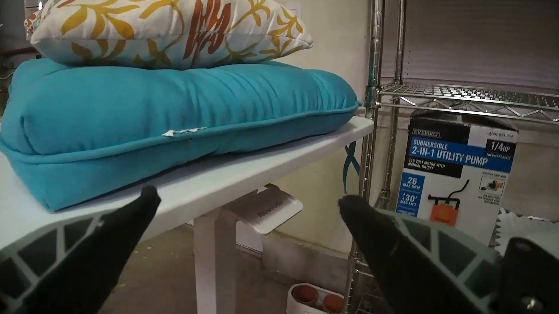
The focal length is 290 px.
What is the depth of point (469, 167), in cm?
50.6
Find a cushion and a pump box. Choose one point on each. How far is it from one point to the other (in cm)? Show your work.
Cushion: pixel (84, 133), depth ≈ 16.6 cm
Pump box: pixel (458, 155), depth ≈ 51.5 cm
Difference across the image ≈ 50.7 cm
Depth difference = 51.5 - 16.6 = 34.9 cm
Distance = sqrt(difference across the image^2 + depth difference^2) = sqrt(50.7^2 + 34.9^2) = 61.6 cm
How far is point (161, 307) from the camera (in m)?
1.173
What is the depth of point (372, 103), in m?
0.550
